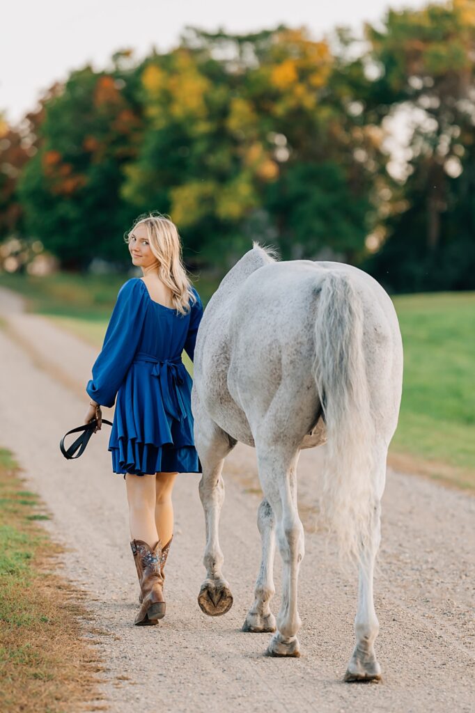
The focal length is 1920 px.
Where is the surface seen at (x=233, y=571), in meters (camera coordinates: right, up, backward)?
(-0.03, -1.43, -12.76)

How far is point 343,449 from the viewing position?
332 inches

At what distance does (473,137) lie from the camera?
79500mm

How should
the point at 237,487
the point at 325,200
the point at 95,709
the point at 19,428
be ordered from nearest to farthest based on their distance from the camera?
the point at 95,709
the point at 237,487
the point at 19,428
the point at 325,200

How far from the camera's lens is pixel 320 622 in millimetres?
10492

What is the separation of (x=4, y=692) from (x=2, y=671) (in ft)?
1.67

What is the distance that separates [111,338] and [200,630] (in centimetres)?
171

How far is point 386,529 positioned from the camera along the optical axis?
15.7m

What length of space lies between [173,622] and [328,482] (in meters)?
2.30

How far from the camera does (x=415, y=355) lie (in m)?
43.0

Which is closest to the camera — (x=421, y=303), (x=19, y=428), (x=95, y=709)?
(x=95, y=709)

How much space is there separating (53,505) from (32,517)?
3.80 ft

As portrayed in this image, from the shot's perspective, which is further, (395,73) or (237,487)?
(395,73)

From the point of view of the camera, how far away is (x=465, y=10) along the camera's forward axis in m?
77.9

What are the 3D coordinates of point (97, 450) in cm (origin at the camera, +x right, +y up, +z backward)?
(-170, -114, -2333)

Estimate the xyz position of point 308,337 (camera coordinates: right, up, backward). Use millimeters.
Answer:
(325, 87, -8750)

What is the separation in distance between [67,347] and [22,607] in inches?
1419

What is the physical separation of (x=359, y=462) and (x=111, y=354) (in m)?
2.54

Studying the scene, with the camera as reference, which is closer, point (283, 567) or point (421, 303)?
point (283, 567)

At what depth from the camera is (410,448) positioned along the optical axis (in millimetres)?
25031

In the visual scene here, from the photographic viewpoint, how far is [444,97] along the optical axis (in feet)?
262

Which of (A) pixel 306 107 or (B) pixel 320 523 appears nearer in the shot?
(B) pixel 320 523

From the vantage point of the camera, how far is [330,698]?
8133 millimetres
